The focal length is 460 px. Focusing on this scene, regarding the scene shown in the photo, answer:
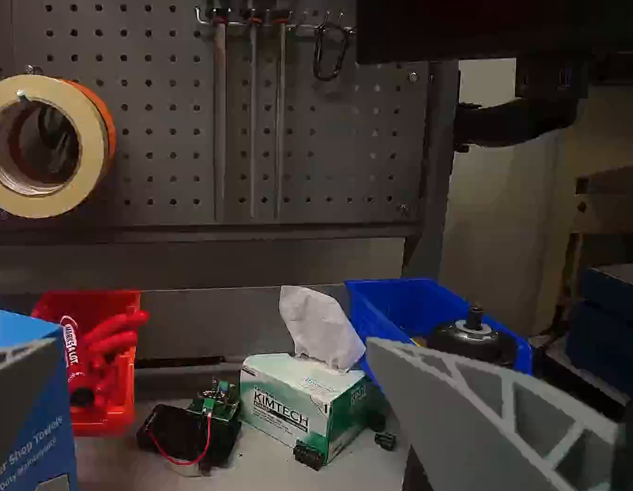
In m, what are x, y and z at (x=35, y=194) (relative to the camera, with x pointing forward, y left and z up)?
(0.329, 0.223, 0.040)

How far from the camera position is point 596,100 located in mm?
666

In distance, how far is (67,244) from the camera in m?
0.46

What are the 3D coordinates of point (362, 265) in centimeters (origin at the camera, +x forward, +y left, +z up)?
(58.1, -5.8, -2.6)

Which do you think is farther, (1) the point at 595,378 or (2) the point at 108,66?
(1) the point at 595,378

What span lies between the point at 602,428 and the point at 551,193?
0.80 meters

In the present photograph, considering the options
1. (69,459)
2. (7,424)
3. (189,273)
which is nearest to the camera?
(7,424)

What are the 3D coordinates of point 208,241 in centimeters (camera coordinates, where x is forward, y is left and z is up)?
(50.5, 11.8, 0.3)

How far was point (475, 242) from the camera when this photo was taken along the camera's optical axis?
767mm

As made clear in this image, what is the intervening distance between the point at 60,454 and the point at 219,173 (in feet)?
1.09

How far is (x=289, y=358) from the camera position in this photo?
1.727ft

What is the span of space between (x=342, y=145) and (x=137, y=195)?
23.6 centimetres

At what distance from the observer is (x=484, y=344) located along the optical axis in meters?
0.31

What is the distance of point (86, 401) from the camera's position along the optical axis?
12.58 inches

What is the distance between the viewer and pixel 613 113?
0.64 m

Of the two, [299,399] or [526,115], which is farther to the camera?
[299,399]

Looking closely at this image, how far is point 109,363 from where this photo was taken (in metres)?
0.36

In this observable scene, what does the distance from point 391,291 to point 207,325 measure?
0.21 metres

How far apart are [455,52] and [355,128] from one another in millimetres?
226

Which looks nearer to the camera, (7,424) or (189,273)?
(7,424)

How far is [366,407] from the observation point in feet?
1.70

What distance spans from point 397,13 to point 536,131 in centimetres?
19.3

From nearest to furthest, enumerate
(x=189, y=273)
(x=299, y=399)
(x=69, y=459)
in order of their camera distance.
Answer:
(x=69, y=459) → (x=299, y=399) → (x=189, y=273)
